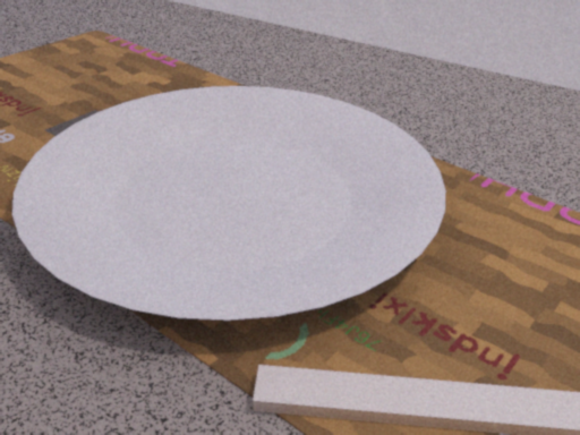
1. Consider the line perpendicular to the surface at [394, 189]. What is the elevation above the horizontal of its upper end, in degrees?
Roughly 71 deg.
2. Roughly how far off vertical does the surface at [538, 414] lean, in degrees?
Roughly 90 deg.
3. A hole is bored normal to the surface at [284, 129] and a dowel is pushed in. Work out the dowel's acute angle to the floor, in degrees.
Roughly 70 deg.
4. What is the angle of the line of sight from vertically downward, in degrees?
Roughly 55 deg.
